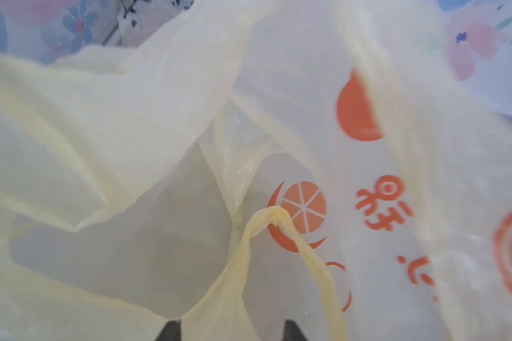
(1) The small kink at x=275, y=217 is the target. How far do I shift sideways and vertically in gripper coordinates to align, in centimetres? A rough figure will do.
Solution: 4 to the right; 7 down
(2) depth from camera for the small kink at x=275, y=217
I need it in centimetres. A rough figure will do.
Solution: 27
